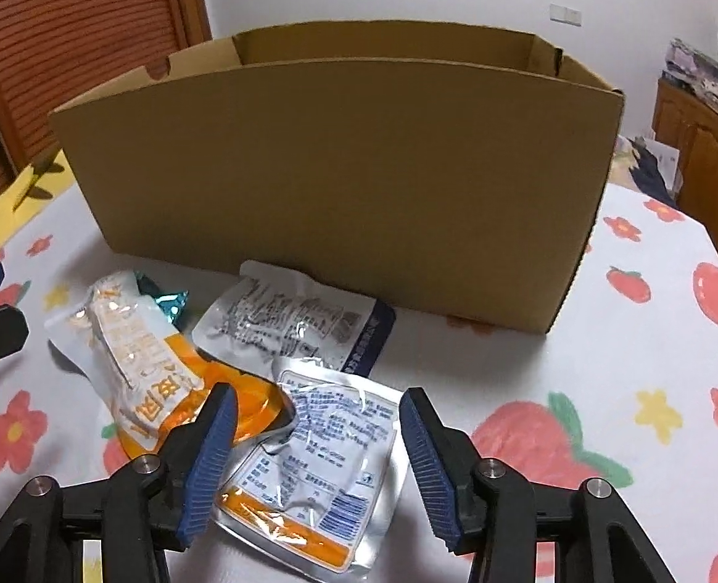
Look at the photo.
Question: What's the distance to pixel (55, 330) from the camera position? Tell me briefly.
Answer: About 16.9 centimetres.

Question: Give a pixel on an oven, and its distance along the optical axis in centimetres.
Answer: This photo doesn't show any oven.

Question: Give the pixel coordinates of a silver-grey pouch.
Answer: (292, 320)

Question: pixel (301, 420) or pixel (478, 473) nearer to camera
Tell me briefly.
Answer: It looks like pixel (478, 473) is nearer.

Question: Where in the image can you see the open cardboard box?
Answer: (341, 182)

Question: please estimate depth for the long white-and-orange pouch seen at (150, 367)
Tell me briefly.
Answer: Approximately 14.8 centimetres.

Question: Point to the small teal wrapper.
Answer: (164, 300)

